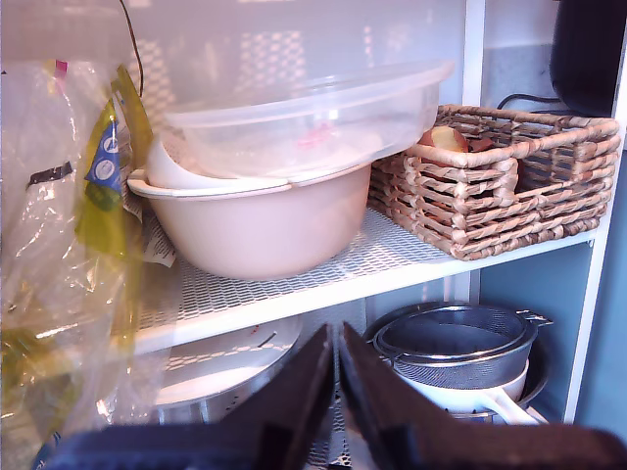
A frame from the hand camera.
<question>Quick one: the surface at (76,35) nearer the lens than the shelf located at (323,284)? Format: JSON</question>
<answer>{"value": false}</answer>
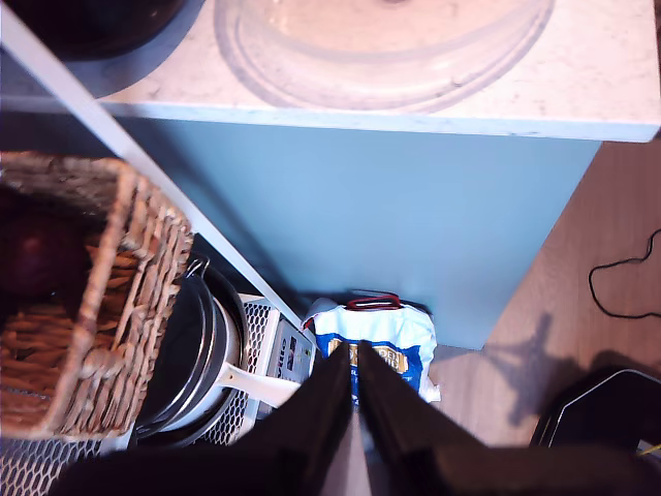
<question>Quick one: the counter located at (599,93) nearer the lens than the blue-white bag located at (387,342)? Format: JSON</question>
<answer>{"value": true}</answer>
